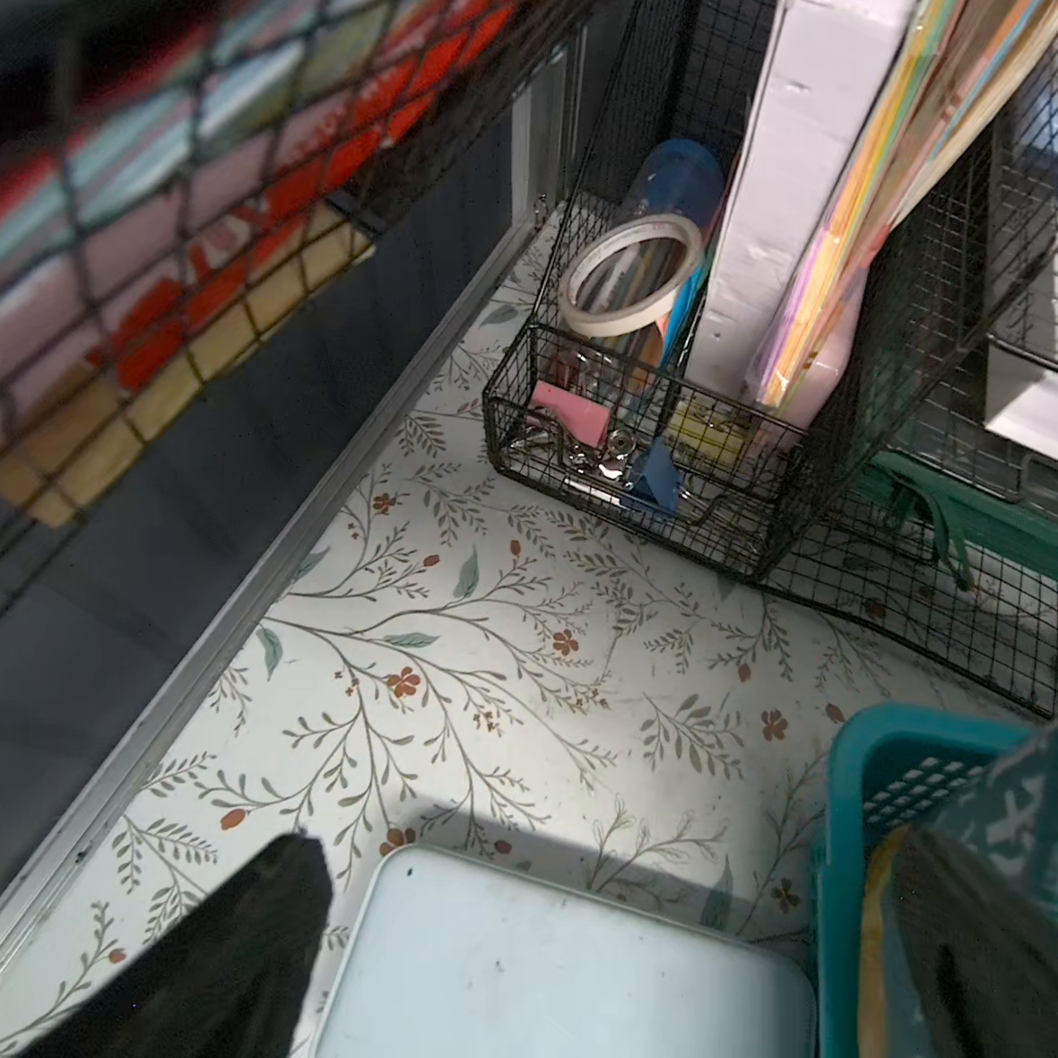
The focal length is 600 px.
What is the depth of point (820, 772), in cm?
34.1
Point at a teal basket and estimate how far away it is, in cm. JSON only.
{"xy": [854, 757], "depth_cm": 24.1}
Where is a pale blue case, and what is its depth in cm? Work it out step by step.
Location: (564, 959)
Edges: (342, 950), (772, 950)
Size in pixels = 772 - 342 = 430 px
Physical size: about 19.3 cm
Distance from the camera = focal length * physical size / size in pixels = 600 * 19.3 / 430 = 26.9 cm
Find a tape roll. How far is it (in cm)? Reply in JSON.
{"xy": [635, 276], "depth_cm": 37.7}
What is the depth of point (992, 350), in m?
0.271
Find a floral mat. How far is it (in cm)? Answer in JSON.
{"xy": [489, 654], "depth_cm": 34.5}
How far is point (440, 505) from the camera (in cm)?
38.3
